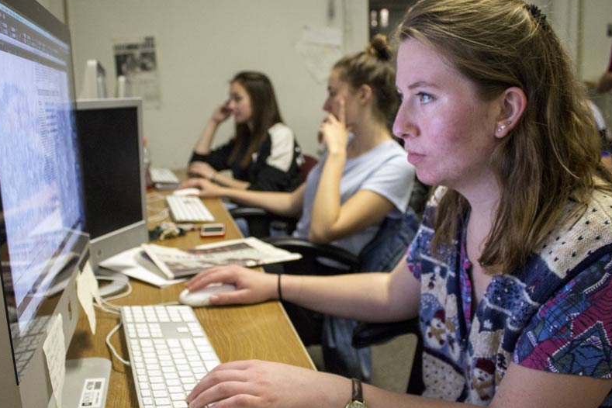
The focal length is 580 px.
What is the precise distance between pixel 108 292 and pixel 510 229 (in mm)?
753

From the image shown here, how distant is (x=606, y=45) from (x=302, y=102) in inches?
80.3

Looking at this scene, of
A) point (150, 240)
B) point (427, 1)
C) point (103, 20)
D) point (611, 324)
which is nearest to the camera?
point (611, 324)

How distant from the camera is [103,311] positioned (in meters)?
1.05

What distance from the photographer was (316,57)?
368 cm

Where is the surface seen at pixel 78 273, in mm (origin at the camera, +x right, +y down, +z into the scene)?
(-346, 105, 883)

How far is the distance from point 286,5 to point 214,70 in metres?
0.60

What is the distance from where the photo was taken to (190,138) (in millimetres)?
3607

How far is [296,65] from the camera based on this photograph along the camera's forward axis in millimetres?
3667

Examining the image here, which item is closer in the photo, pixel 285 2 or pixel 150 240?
pixel 150 240

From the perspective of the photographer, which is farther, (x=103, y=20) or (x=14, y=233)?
(x=103, y=20)

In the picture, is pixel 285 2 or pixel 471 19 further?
pixel 285 2

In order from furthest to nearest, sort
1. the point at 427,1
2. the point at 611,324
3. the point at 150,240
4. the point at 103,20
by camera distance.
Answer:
the point at 103,20, the point at 150,240, the point at 427,1, the point at 611,324

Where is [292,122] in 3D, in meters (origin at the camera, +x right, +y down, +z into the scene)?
(-0.08, -0.53, 3.73)

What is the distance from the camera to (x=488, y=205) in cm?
91

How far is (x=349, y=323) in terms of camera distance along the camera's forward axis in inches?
61.1

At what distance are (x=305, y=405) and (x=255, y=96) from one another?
2.63 meters

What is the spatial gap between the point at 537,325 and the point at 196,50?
10.3 ft

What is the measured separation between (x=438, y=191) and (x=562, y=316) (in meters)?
0.42

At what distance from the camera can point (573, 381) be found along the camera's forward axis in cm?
72

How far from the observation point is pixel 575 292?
728 mm

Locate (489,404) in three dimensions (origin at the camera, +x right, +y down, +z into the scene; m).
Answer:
(0.26, 0.29, 0.84)

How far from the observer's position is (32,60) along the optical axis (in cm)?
68
